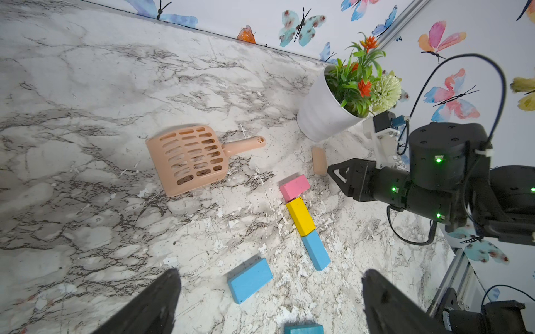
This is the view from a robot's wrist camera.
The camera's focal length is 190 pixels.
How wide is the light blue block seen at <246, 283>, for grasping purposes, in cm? Somewhere near 3.1 centimeters.
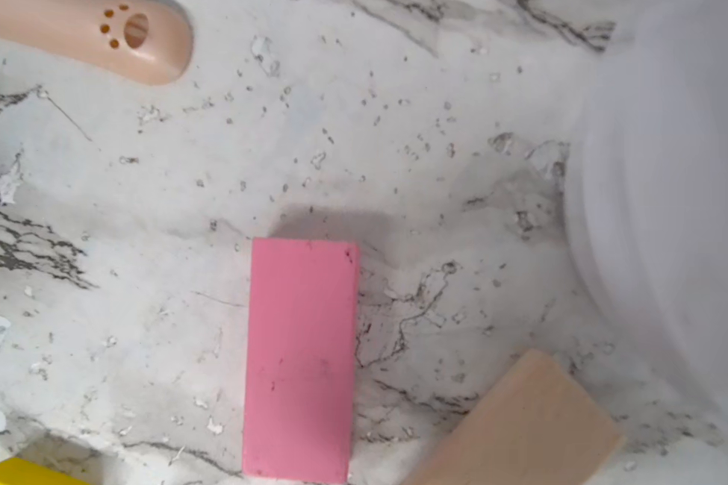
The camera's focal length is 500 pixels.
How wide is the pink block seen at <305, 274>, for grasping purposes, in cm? Somewhere near 2.9 centimeters.
